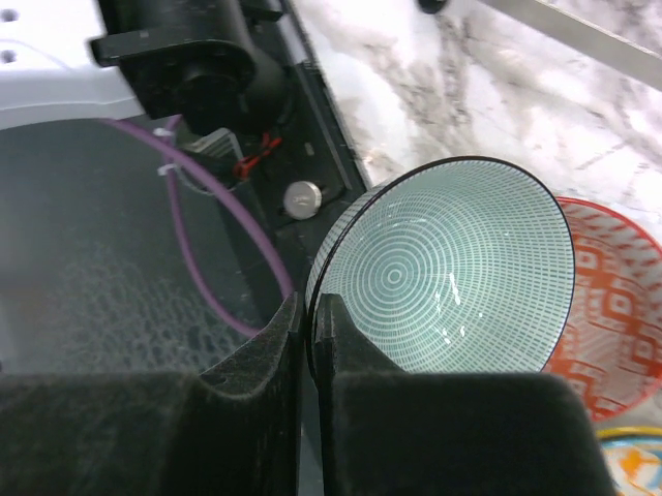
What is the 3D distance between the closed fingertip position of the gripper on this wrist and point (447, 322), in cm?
6.2

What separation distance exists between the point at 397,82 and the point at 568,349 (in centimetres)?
20.6

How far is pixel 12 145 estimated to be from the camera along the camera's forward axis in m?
0.457

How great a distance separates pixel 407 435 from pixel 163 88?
0.226 metres

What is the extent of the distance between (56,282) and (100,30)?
34.4cm

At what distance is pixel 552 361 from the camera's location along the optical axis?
0.239m

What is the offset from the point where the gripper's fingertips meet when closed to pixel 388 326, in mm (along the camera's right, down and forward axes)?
(30, 14, 22)

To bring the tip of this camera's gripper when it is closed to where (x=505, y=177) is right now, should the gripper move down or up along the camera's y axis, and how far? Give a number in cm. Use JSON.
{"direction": "up", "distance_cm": 4.4}

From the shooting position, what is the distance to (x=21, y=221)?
45.6 cm

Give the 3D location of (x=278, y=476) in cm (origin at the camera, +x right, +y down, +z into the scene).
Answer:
(-0.9, 3.9, 6.9)

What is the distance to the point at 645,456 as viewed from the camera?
0.718 feet

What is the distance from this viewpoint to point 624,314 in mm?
218

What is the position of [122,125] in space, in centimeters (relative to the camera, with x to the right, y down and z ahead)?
(-12.4, -7.3, 23.8)

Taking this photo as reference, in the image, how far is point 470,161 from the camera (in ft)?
0.459

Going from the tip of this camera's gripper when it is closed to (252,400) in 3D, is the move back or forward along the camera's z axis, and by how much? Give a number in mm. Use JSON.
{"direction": "back", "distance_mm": 107}

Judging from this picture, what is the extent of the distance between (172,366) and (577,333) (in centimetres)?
33.0

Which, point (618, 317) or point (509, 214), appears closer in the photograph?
point (509, 214)

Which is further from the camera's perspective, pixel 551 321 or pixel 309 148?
pixel 309 148

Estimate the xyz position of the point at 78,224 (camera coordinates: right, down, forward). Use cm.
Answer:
(-26.5, -2.6, 42.0)

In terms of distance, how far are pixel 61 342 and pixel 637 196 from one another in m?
0.531

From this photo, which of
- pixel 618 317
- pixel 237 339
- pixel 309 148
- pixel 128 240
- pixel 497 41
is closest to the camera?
pixel 618 317

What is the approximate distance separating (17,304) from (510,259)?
0.534 metres

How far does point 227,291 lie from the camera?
348 millimetres

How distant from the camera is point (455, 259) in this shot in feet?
0.560

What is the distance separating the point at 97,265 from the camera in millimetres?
411

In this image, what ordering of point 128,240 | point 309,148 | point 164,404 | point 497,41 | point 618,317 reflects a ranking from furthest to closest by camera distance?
point 128,240
point 309,148
point 497,41
point 618,317
point 164,404

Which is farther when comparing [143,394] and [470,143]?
[470,143]
